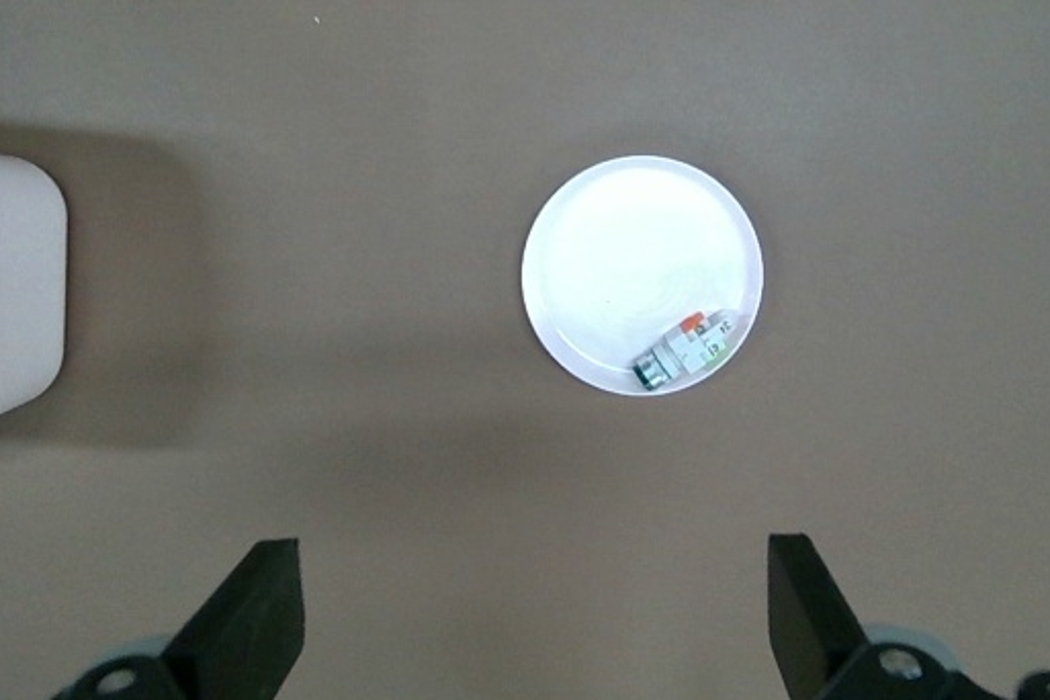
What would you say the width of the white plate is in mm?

185

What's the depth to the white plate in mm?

621

